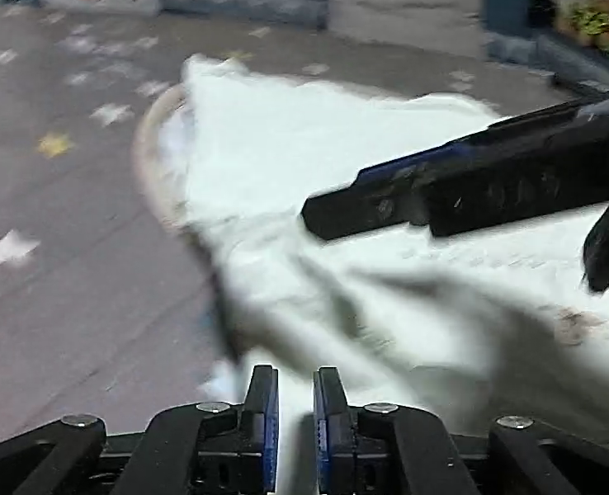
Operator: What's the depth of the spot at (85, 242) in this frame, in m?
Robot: 0.265 m.
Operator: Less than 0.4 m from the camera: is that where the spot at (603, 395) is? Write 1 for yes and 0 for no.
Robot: 1
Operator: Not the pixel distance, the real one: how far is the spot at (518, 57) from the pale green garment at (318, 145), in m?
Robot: 2.129 m.
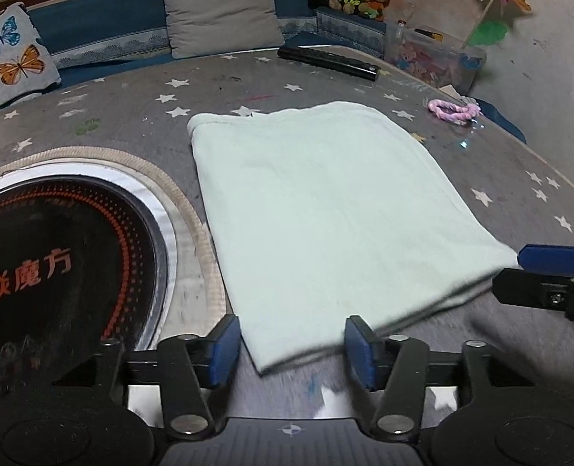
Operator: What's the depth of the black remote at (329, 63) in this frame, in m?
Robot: 0.492 m.
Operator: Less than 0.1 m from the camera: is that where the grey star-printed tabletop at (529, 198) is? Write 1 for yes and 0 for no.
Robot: 0
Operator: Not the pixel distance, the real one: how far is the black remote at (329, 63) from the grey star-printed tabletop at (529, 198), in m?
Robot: 0.349 m.
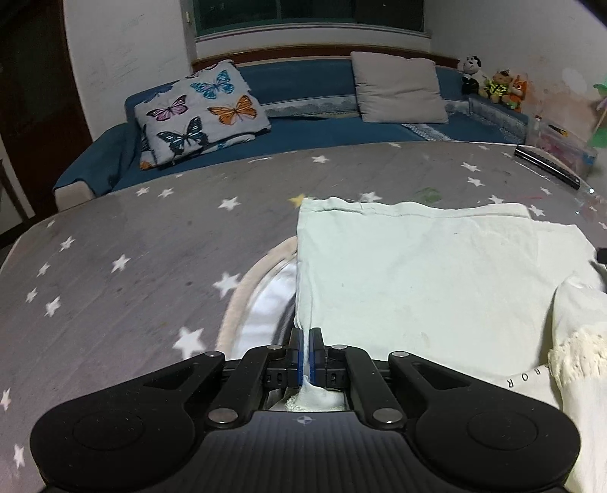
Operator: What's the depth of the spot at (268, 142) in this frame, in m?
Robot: 1.257 m.
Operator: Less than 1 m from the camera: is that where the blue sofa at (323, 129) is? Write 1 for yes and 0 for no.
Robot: 0
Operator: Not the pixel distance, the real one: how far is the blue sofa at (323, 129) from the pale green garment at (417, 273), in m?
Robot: 1.373 m.
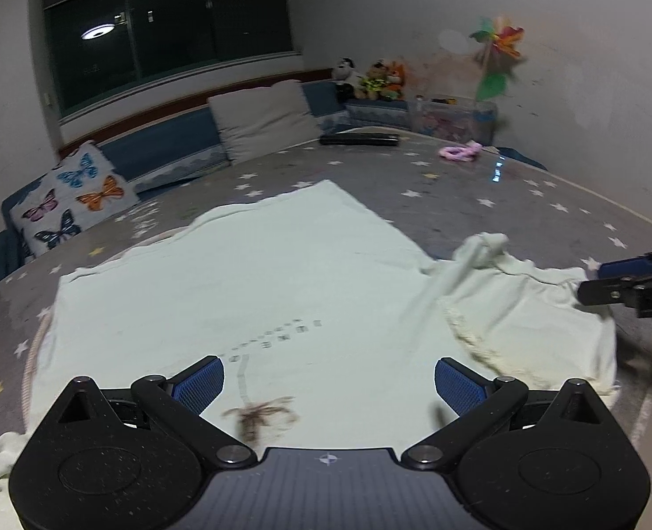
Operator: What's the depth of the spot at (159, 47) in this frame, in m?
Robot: 1.923 m.
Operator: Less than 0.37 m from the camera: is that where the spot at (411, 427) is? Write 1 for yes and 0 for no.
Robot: 1
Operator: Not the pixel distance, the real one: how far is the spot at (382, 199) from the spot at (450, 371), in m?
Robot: 0.301 m.
